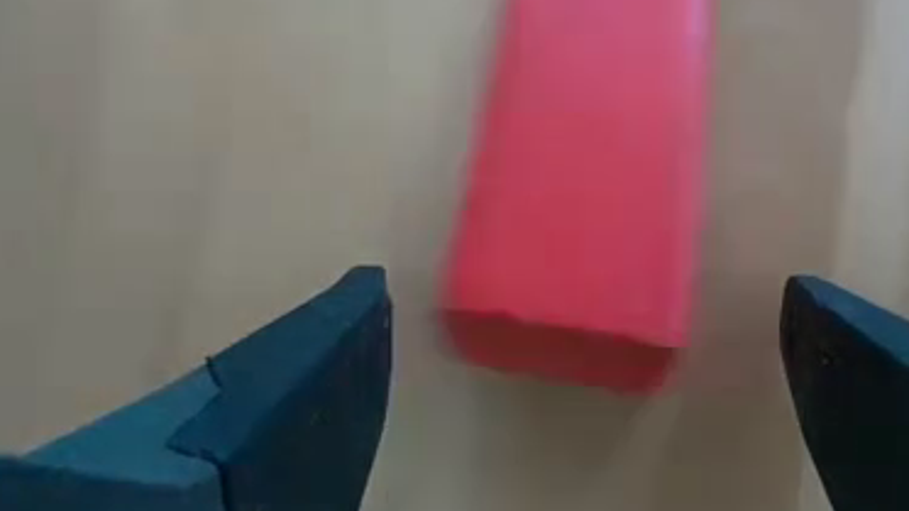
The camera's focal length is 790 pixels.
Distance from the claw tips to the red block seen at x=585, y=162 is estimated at 0.8 inches.
